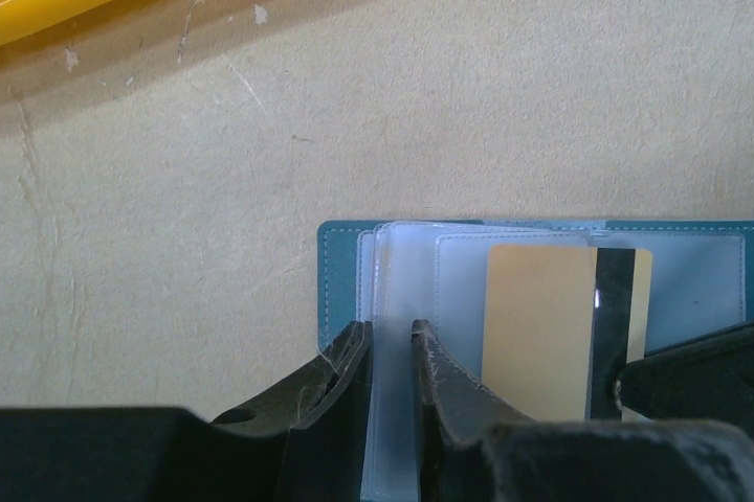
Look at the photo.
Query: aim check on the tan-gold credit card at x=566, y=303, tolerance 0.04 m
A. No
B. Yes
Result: A
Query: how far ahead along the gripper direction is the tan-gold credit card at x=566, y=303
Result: 0.008 m
